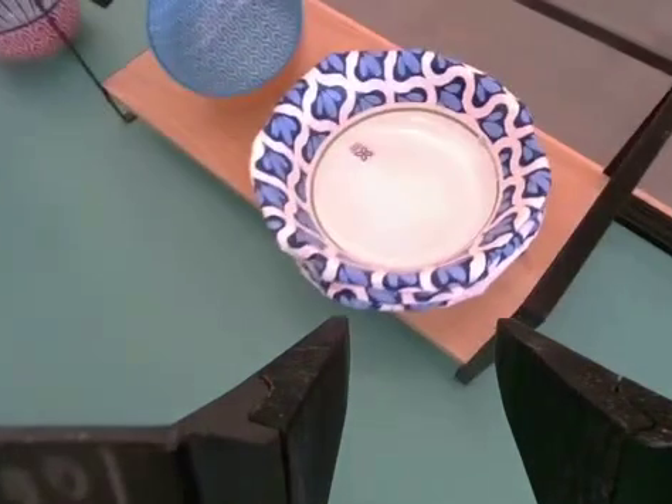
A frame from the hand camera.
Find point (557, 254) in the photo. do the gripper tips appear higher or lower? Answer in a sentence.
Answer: In the photo, the gripper tips appear lower than point (557, 254).
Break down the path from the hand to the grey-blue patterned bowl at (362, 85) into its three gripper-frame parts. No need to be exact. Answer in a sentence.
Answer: Seen from the gripper's frame, the fingertips reach the grey-blue patterned bowl at (362, 85) by moving 2 centimeters left, 5 centimeters up and 26 centimeters forward.
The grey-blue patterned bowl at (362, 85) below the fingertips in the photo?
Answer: No.
